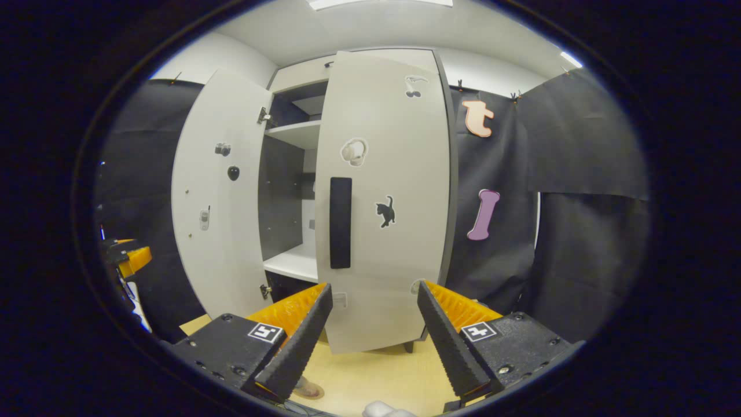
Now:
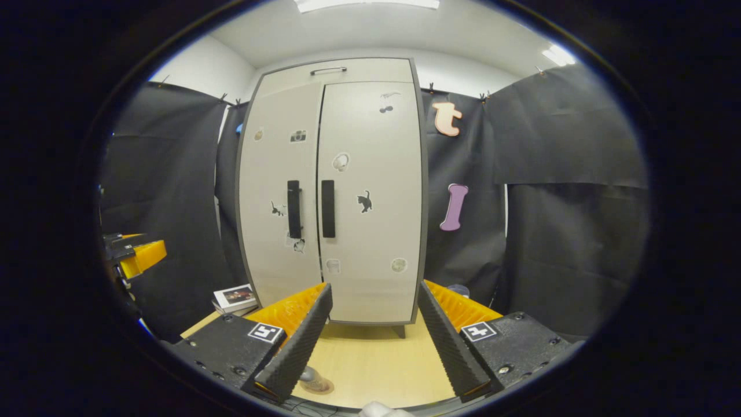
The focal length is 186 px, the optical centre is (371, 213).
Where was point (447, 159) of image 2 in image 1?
[479, 162]
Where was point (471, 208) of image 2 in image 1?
[502, 216]
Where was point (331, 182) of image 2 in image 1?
[348, 180]
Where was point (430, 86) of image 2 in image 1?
[459, 83]
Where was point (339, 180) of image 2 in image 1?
[358, 179]
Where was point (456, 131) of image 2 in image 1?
[488, 132]
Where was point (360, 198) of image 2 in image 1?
[380, 207]
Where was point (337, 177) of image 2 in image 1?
[355, 175]
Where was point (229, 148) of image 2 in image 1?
hidden
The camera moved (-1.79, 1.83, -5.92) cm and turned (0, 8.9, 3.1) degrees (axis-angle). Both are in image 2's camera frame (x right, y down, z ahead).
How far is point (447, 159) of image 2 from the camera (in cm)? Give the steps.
Same point in image 1: (479, 162)
Lens distortion: too large to triangulate
Depth ≈ 98.6 cm
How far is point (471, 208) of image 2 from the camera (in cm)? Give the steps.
Same point in image 1: (502, 216)
Lens distortion: too large to triangulate
Depth ≈ 100.9 cm
